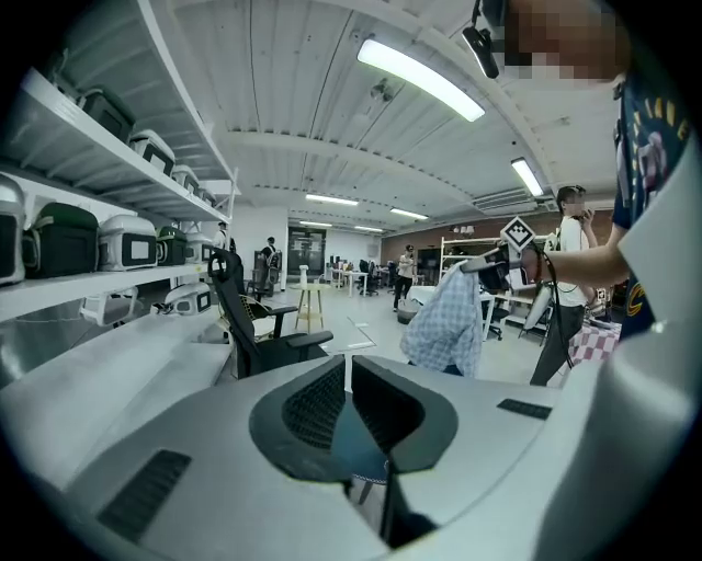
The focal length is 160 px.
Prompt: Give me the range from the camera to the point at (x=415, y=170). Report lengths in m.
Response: about 2.73 meters

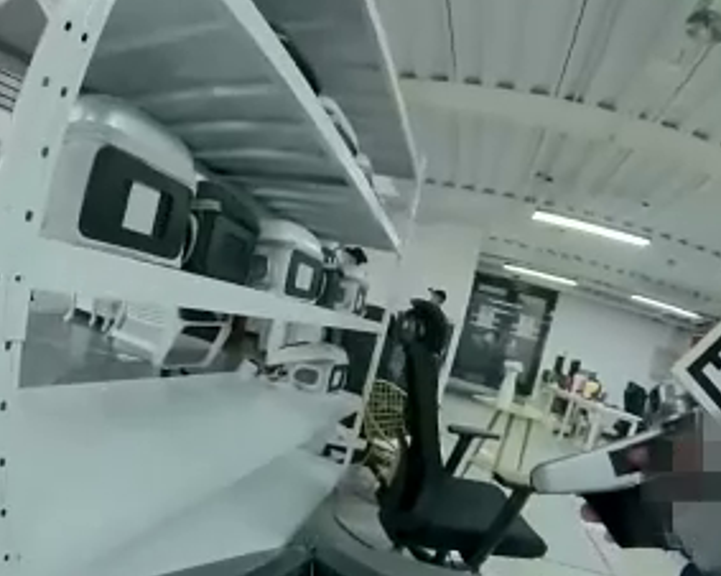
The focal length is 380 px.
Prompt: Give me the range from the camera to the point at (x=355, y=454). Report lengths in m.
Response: about 2.28 meters

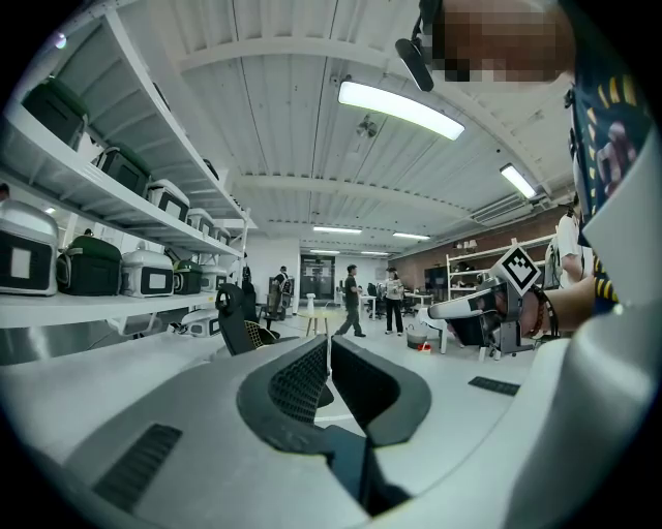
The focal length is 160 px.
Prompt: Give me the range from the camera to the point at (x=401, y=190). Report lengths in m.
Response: about 2.77 meters

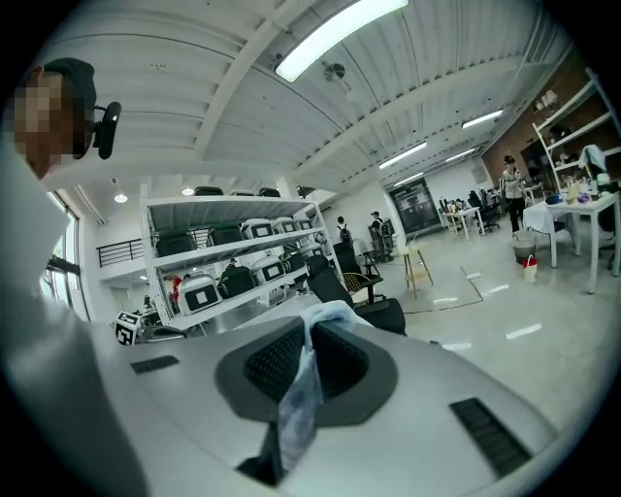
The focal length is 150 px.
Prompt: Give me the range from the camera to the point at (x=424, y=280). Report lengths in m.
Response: about 2.23 meters

